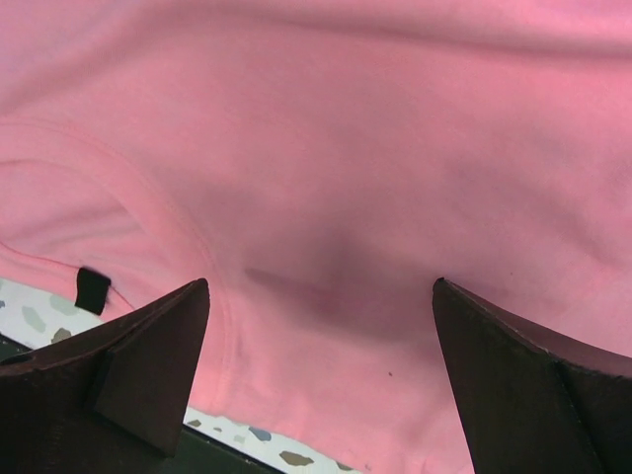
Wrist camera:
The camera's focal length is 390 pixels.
Q1. Find the displacement vector from the gripper fingertips to the small black tag, in cm, with components along the camera axes, x right, y down, z forward.
A1. (-11.7, 0.4, 4.9)

